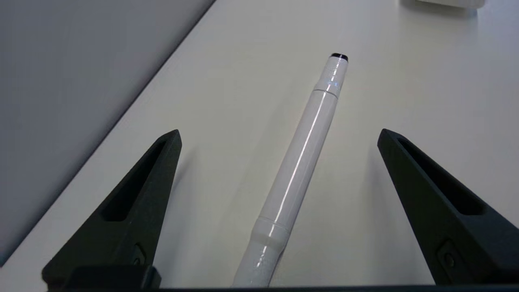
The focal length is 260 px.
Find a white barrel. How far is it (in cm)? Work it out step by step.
Location: (301, 156)
Opposite edges: (280, 166), (311, 178)
Size in pixels = √((311 − 280)² + (178 − 166)²) = 33 px
Actual size ≈ 1.8 cm
Depth = focal length × actual size ÷ size in pixels = 260 × 1.8 ÷ 33 = 14.2 cm
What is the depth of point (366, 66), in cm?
18.7
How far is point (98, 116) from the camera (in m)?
0.159
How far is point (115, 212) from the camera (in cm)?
7.8
